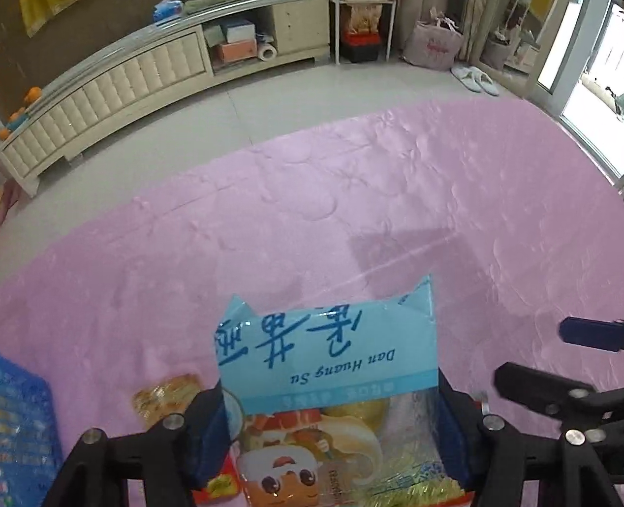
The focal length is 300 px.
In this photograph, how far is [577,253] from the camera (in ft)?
0.72

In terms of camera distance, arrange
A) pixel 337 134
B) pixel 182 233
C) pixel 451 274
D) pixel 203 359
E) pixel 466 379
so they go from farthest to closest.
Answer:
1. pixel 337 134
2. pixel 182 233
3. pixel 451 274
4. pixel 203 359
5. pixel 466 379

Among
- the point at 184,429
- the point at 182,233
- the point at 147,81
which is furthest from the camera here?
the point at 147,81

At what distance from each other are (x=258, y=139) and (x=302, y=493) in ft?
3.45

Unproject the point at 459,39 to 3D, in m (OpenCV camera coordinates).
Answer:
(0.719, -1.124, 1.119)

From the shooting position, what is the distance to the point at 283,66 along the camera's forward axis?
1.30 metres

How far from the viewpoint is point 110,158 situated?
1.05m

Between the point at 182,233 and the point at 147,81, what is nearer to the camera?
the point at 182,233

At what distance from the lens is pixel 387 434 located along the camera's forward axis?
82mm

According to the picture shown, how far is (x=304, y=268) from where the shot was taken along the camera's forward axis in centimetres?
22.9

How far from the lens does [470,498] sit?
0.13 metres

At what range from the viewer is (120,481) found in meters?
0.05

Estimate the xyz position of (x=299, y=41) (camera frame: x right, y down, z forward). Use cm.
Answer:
(-7.4, -100.9, 117.1)

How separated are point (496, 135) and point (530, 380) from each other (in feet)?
1.08

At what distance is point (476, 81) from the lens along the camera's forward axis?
47.02 inches

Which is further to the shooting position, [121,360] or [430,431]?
[121,360]

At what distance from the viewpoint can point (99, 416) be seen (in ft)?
0.56

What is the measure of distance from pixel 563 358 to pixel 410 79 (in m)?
1.41

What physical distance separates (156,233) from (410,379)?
0.26 m

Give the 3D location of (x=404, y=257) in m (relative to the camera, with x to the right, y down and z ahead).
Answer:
(0.072, 0.002, 0.229)

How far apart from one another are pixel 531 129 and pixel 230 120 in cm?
103.3

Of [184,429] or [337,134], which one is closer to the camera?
[184,429]

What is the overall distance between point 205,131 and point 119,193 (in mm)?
400
